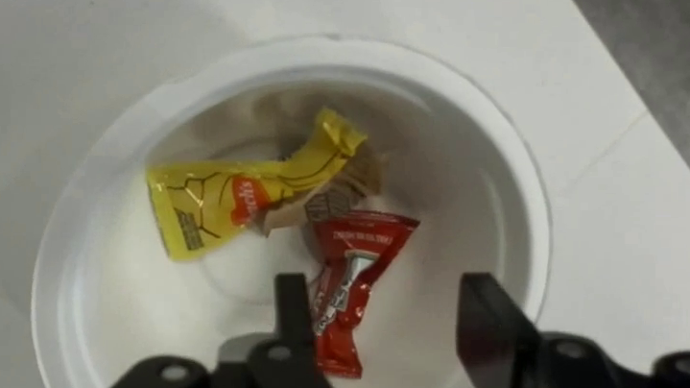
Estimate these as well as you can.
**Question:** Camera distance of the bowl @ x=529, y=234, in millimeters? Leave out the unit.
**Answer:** 208

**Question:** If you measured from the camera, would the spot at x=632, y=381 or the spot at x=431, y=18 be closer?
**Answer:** spot at x=632, y=381

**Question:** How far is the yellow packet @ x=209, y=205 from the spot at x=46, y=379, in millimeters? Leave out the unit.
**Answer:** 72

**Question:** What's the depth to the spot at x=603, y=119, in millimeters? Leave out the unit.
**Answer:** 276

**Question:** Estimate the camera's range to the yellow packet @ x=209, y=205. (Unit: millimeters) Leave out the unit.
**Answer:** 223

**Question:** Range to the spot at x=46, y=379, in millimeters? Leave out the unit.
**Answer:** 191

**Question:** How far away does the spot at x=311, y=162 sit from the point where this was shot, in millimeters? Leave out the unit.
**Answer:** 221

